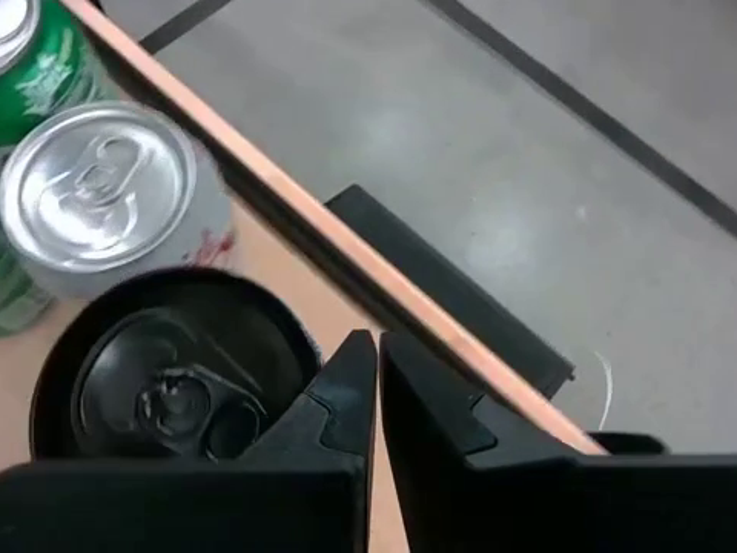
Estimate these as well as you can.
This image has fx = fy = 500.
pixel 528,140 range from camera: 57.6 inches.
farthest of pixel 82,142 and pixel 731,186: Pixel 731,186.
pixel 528,438/pixel 596,283 closer to camera: Pixel 528,438.
farther item, pixel 340,232 vs pixel 536,449: Pixel 340,232.
